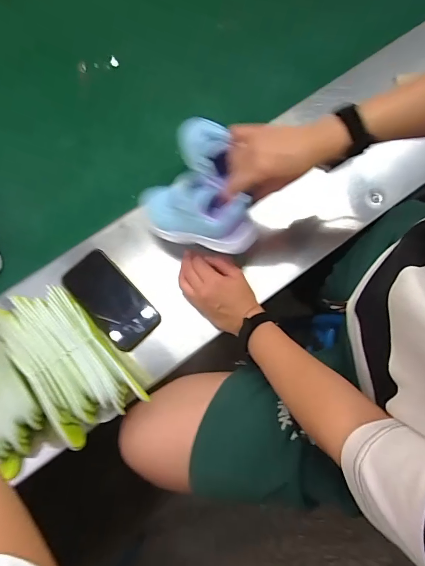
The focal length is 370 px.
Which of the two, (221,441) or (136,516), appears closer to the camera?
(221,441)

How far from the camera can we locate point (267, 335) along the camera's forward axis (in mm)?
461

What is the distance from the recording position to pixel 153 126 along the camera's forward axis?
0.652 m

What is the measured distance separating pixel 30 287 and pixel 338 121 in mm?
475

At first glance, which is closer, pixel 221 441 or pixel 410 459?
pixel 410 459

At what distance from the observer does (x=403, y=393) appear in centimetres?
32.1

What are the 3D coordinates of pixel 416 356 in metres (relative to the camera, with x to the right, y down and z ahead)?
(0.166, 0.060, 0.300)

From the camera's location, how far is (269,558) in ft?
3.622

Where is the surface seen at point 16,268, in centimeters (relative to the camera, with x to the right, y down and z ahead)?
(-33.1, -2.4, 62.2)

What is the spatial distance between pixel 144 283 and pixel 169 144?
0.848 feet

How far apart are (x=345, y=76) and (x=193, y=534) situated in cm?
126.6

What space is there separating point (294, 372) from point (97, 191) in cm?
42.5

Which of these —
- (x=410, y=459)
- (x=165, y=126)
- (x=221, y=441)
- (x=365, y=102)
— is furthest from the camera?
(x=165, y=126)

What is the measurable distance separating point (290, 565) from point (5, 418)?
1036 millimetres

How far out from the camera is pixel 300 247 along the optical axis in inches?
24.09

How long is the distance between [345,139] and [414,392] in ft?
0.906

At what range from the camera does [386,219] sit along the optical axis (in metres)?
0.589

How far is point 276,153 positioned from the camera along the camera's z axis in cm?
41.9

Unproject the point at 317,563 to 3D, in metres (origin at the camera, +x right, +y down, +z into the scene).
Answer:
(0.310, 0.825, 1.086)

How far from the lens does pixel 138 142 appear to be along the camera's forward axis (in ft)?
2.111

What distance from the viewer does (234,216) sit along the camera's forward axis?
17.67 inches

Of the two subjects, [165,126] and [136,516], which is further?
[136,516]

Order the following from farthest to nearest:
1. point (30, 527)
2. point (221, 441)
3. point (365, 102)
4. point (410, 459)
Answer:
1. point (221, 441)
2. point (365, 102)
3. point (30, 527)
4. point (410, 459)
